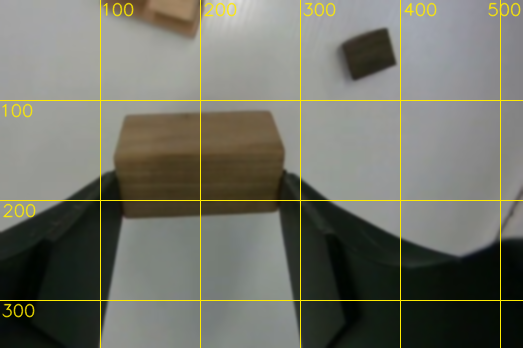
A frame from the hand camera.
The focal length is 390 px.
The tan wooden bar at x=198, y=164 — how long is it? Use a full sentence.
The maximum extent of the tan wooden bar at x=198, y=164 is roughly 0.060 m.
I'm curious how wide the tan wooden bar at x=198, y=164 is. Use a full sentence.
The width of the tan wooden bar at x=198, y=164 is 0.040 m.
